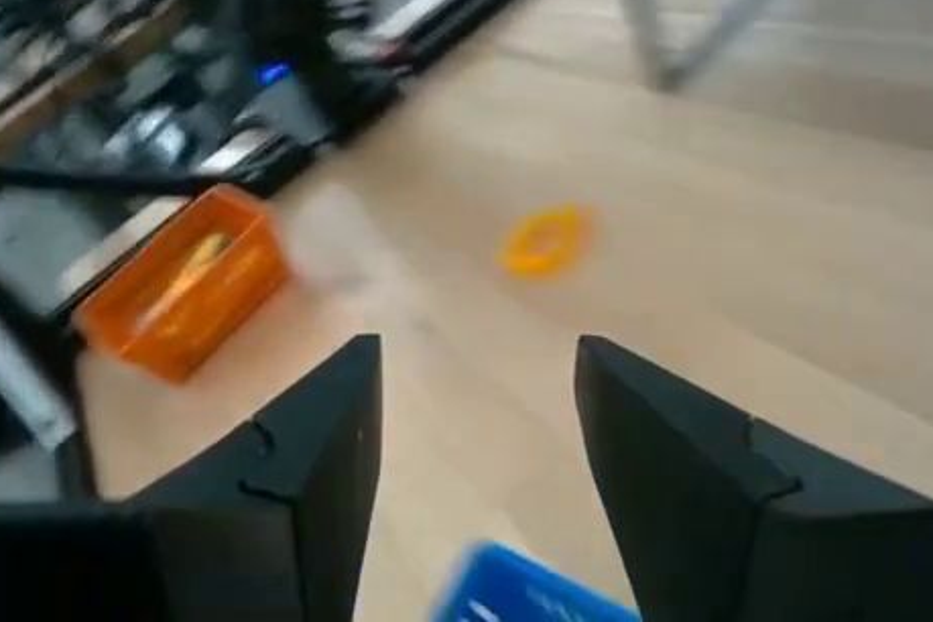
Operator: How does the orange basket at <206, 273> compare with the blue basket at <507, 590> in distance from the camera? Answer closer or farther.
Robot: farther
Operator: Someone wants to drag the orange basket at <206, 273> to the blue basket at <507, 590>. Do they drag it right or left in the picture?
Robot: right
Operator: To drag the blue basket at <507, 590> across to the orange basket at <206, 273>, does it go up or down in the image?
Robot: up
